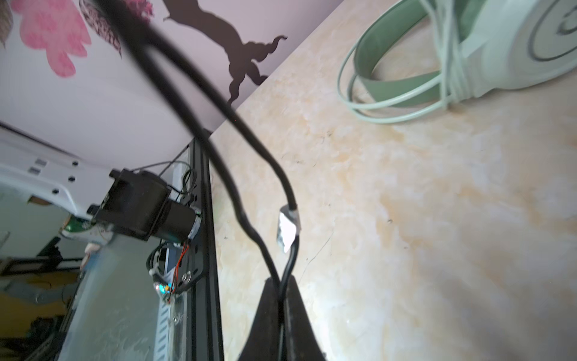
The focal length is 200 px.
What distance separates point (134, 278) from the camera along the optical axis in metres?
0.426

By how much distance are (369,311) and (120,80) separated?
632mm

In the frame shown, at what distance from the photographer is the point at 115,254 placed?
0.546 m

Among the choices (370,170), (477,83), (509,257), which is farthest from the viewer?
(370,170)

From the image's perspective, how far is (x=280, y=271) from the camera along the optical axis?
237 mm

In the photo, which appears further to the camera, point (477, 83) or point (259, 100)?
point (259, 100)

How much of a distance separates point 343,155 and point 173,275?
31.7 cm

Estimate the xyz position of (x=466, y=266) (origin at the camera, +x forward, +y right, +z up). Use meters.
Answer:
(0.150, 0.138, -0.066)

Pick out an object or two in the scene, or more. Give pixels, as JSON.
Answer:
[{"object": "small silvery sleeve", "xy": [288, 231]}]

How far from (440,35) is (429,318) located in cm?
21.2

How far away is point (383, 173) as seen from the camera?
21.9 centimetres

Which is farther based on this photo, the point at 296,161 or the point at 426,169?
the point at 296,161

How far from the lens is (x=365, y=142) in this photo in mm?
251

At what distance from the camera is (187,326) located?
0.920 feet

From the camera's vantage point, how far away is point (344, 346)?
17.1 centimetres

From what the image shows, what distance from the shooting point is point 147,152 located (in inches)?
23.73

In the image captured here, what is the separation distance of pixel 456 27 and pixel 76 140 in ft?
2.502

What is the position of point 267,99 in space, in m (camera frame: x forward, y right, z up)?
(0.453, -0.028, 0.150)
